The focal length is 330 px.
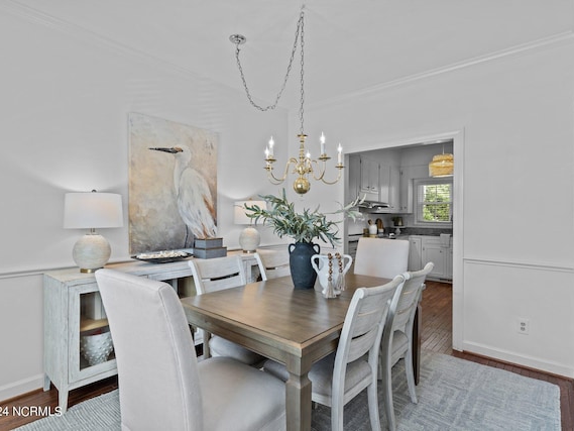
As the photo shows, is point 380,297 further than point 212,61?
No

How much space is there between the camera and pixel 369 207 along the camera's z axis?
19.0ft

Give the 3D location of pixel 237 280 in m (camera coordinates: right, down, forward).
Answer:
(-0.38, 0.49, 2.51)

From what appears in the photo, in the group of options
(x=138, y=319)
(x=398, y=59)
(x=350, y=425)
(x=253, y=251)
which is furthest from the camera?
(x=253, y=251)

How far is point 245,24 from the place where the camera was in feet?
8.24

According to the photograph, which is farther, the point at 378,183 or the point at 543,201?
the point at 378,183

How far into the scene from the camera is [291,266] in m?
2.25

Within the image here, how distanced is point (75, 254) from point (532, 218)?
3587 millimetres

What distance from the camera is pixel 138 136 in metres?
2.98

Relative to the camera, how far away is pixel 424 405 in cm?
215

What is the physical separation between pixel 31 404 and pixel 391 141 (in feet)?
12.4

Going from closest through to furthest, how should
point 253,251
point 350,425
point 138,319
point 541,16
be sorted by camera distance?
point 138,319 < point 350,425 < point 541,16 < point 253,251

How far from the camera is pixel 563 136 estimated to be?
2.57 meters

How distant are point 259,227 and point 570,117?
3139 millimetres

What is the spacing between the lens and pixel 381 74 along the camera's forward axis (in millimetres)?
3342

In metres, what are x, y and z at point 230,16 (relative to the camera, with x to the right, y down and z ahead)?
(-0.41, -1.45, 2.41)

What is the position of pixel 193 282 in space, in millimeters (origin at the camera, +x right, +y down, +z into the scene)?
(-821, 584, 2893)

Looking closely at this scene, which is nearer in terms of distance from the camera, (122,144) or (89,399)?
(89,399)

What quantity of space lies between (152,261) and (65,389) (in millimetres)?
1010

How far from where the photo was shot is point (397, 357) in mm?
2027

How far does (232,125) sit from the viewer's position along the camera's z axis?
3.82m

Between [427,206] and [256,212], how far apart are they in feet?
18.1

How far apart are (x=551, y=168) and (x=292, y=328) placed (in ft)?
8.48
